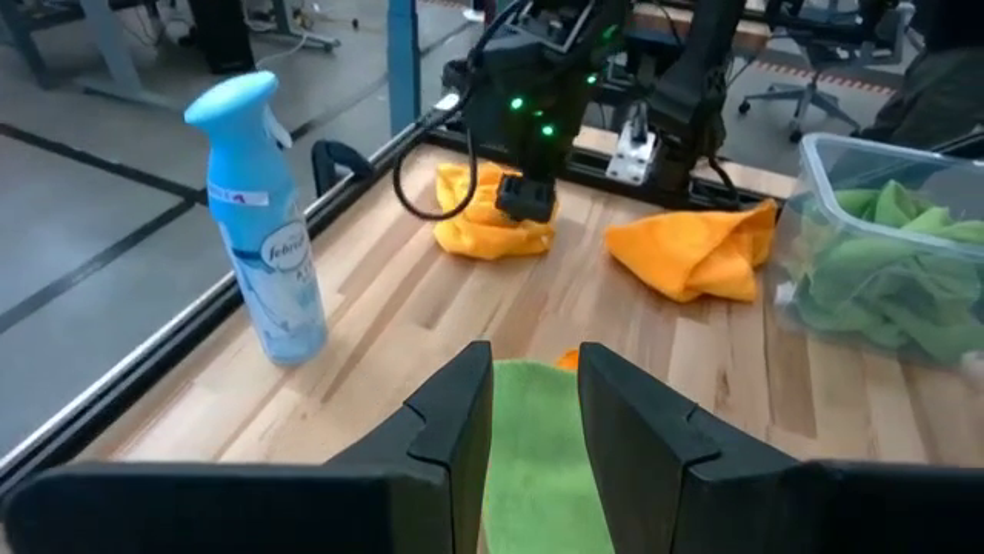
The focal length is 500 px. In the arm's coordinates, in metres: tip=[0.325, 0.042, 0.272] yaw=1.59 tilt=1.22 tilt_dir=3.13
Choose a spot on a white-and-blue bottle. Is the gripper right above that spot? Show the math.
White-and-blue bottle: at (254, 210)
Going straight down, the gripper lands: below the picture
Gap right in the picture ≈ -0.166 m
Gap up in the picture ≈ 0.212 m
Picture right, in the arm's axes = (cos(yaw), sin(yaw)) = (cos(1.59), sin(1.59)) = (-0.019, 1.000)
Picture up, in the arm's axes = (-sin(yaw), cos(yaw)) = (-1.000, -0.019)
Move = gap right × picture right + gap up × picture up = -0.166 × (-0.019, 1.000) + 0.212 × (-1.000, -0.019) = (-0.209, -0.170) m
New position = tip + move = (0.325, 0.042) + (-0.209, -0.170) = (0.116, -0.128) m
Length of the move = √((-0.209)² + (-0.170)²) = 0.269 m
Lined up (within 0.02 m)? 0.269 ≥ 0.02, so no
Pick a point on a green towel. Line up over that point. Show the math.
Green towel: at (545, 516)
Going straight down, the gripper lands: below the picture
Gap right in the picture ≈ 0.036 m
Gap up in the picture ≈ 0.073 m
Picture right, in the arm's axes = (cos(yaw), sin(yaw)) = (cos(1.59), sin(1.59)) = (-0.019, 1.000)
Picture up, in the arm's axes = (-sin(yaw), cos(yaw)) = (-1.000, -0.019)
Move = gap right × picture right + gap up × picture up = 0.036 × (-0.019, 1.000) + 0.073 × (-1.000, -0.019) = (-0.074, 0.035) m
New position = tip + move = (0.325, 0.042) + (-0.074, 0.035) = (0.251, 0.077) m
Length of the move = √((-0.074)² + 0.035²) = 0.082 m
Lined up already (within 0.02 m)? 0.082 ≥ 0.02, so no
